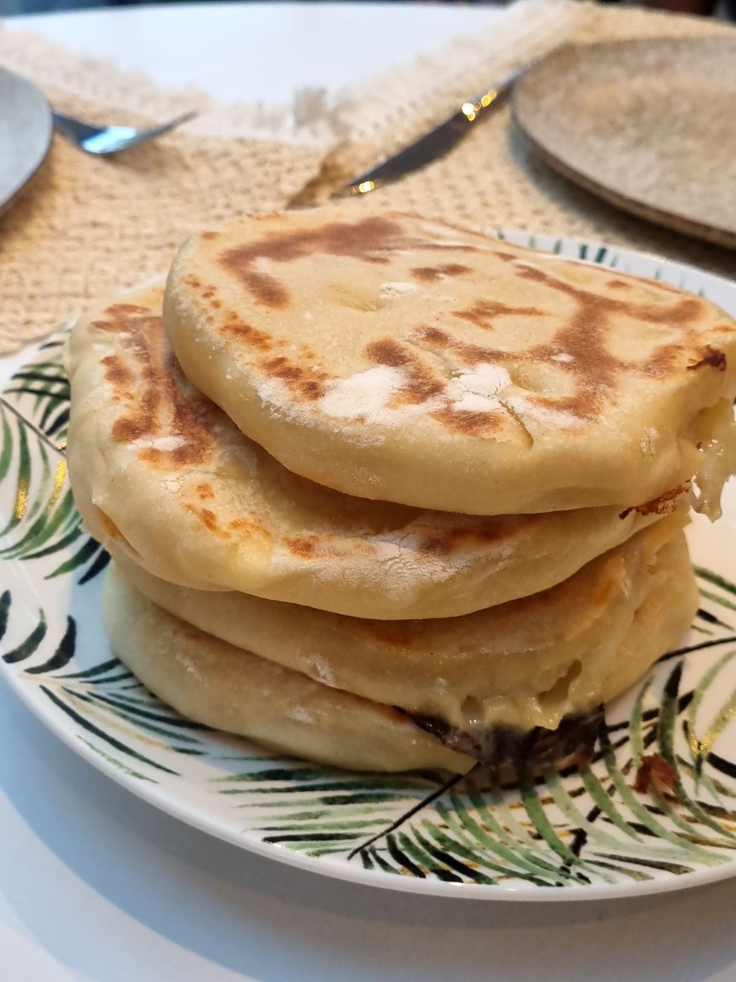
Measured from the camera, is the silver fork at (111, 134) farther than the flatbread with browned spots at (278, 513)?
Yes
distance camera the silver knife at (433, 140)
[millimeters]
Roughly 553 millimeters from the viewpoint.
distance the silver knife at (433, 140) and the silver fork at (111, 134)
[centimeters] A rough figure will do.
It comes to 13 centimeters.
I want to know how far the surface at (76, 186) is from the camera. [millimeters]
That's 522 millimeters.
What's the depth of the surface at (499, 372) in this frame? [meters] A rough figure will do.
Maybe 0.32 meters.
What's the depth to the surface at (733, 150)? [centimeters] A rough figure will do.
52 centimeters from the camera.
